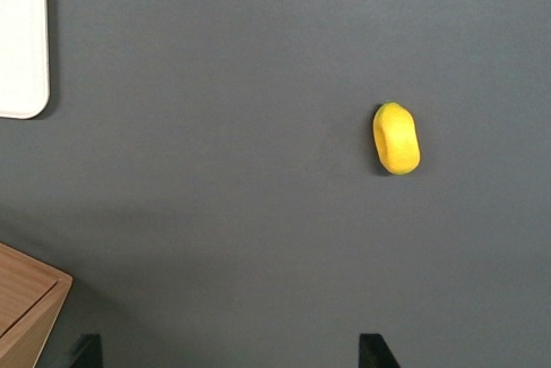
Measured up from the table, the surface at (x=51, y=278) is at 1.0 in.
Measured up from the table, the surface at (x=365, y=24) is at 0.0 in.
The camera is 21.1 in above the table.
